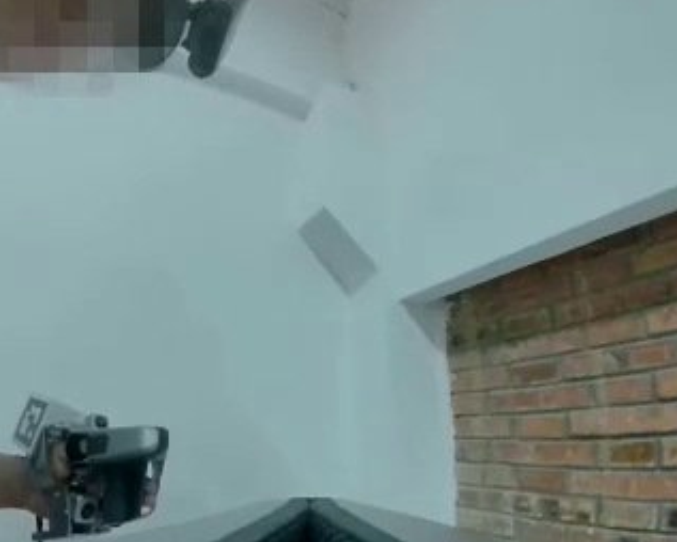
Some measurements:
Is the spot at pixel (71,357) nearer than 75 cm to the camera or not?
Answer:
Yes.
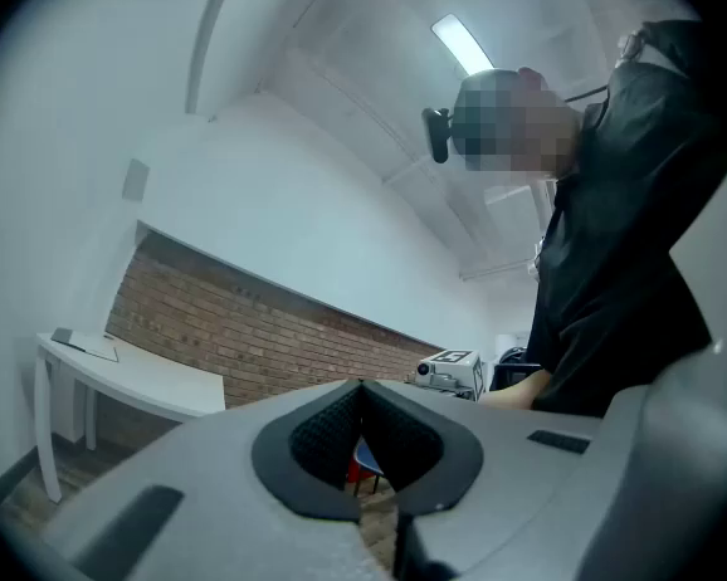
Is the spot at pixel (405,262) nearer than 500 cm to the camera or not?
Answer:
Yes.
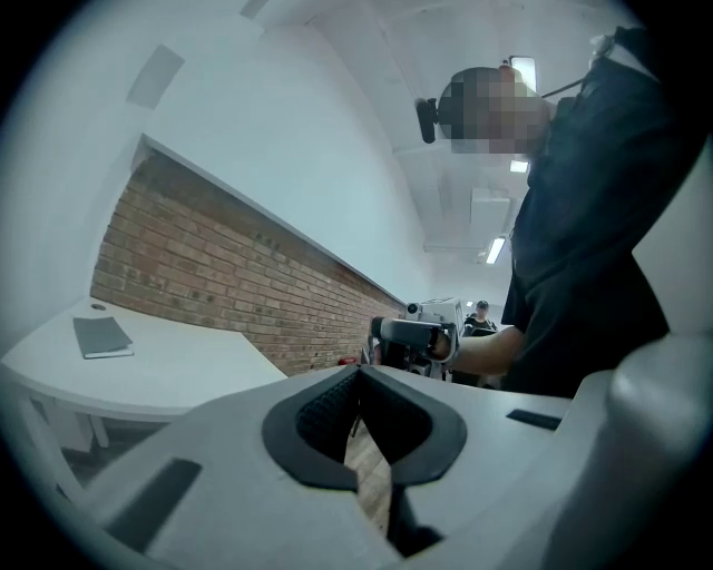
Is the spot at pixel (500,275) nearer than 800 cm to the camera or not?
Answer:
Yes.
